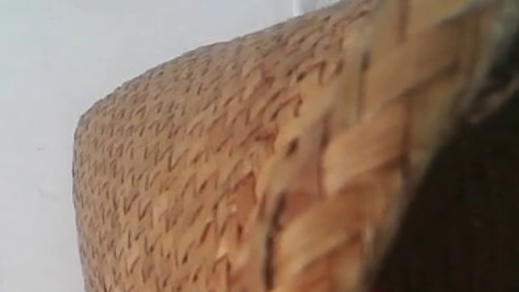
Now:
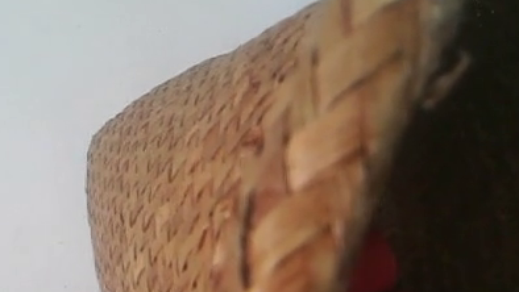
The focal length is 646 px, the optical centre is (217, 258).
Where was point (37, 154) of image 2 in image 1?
[31, 54]
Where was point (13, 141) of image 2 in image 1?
[7, 36]
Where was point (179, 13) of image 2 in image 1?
out of view
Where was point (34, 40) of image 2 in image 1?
out of view
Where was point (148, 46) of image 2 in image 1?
out of view
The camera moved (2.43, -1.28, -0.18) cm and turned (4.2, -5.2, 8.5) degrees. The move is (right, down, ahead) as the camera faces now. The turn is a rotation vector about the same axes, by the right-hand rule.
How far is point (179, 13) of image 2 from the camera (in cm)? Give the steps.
Same point in image 1: out of view, so can't triangulate
Estimated depth ≈ 49.5 cm
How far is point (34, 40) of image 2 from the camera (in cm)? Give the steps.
Same point in image 1: out of view, so can't triangulate
Estimated depth ≈ 46.4 cm
